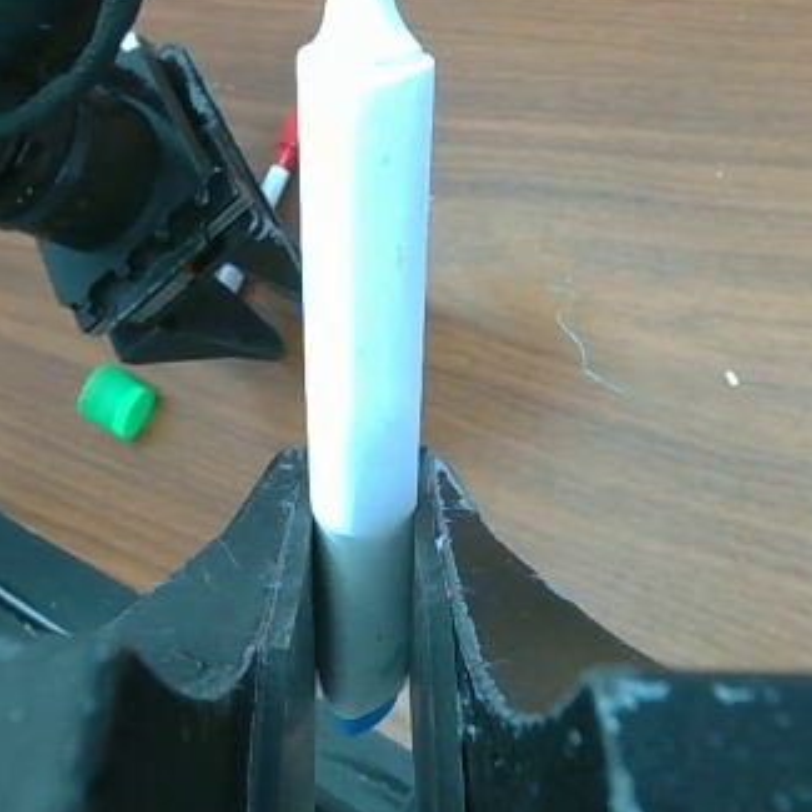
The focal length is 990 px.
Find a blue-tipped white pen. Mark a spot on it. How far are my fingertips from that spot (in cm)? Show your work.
Where the fingertips would meet: pixel (365, 476), depth: about 14.9 cm
Blue-tipped white pen: pixel (366, 243), depth: about 9.5 cm
Forward = object depth - fingertip depth = 9.5 - 14.9 = -5.4 cm
Right of the fingertips: about 0.1 cm
Down from the fingertips: about -2.9 cm
Total distance = sqrt(forward^2 + right^2 + down^2) = sqrt((-5.4)^2 + 0.1^2 + (-2.9)^2) = 6.1 cm
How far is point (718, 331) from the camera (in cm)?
34.2
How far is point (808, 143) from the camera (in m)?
0.346
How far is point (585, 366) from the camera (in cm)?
36.0
